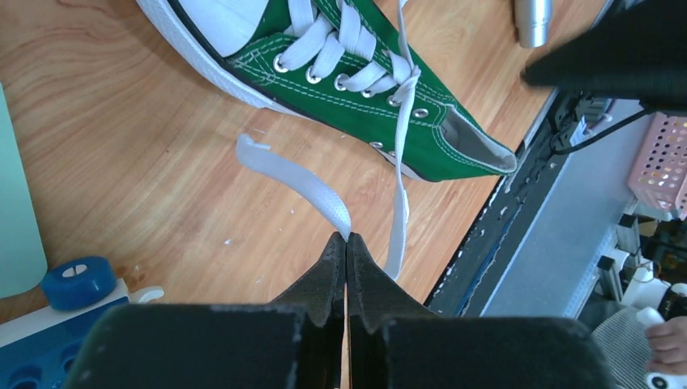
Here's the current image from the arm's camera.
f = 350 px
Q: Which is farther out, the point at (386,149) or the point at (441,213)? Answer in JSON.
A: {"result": "point at (441,213)"}
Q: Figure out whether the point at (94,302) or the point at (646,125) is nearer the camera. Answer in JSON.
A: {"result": "point at (94,302)"}
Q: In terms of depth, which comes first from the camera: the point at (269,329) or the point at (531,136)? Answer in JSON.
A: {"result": "point at (269,329)"}
